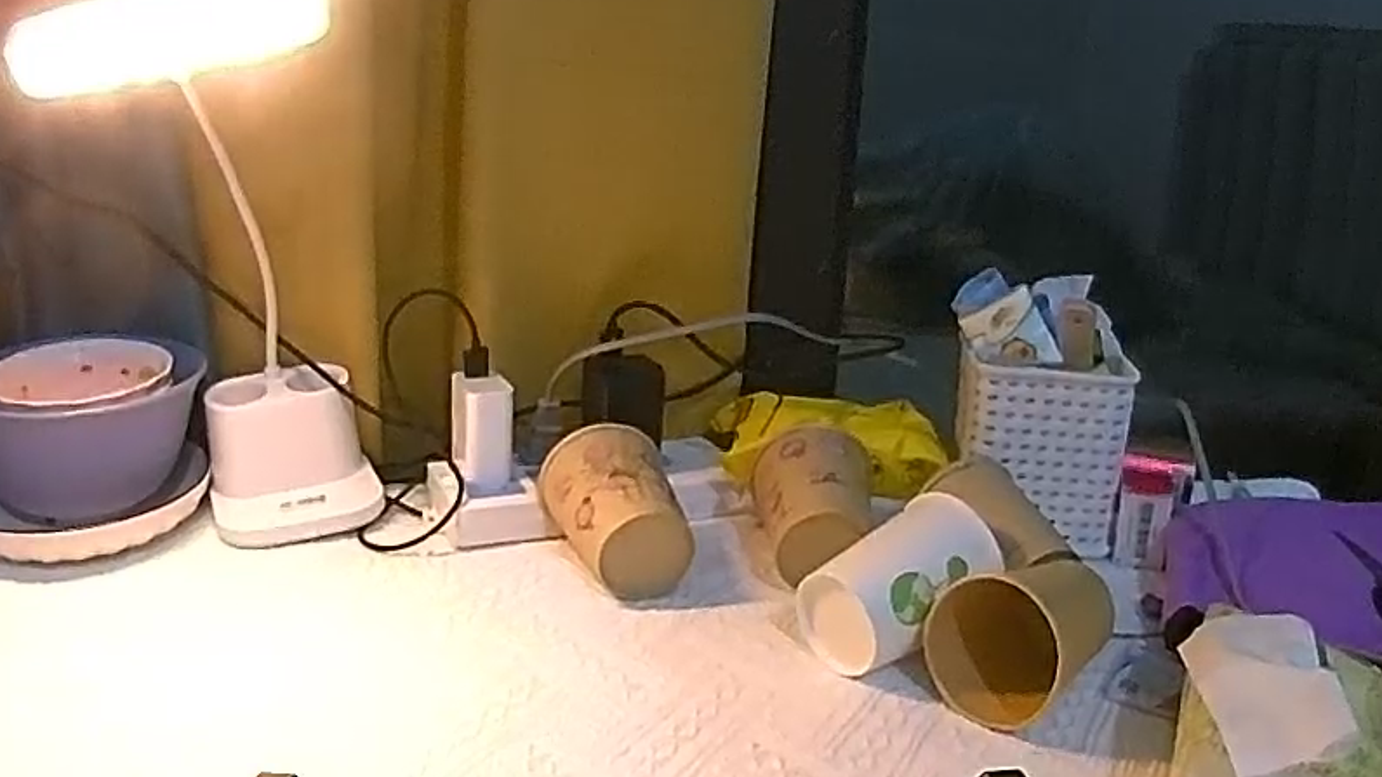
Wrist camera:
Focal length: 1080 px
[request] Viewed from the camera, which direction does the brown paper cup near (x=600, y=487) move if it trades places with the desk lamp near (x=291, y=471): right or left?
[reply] left
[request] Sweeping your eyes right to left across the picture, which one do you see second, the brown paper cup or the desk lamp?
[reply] the desk lamp
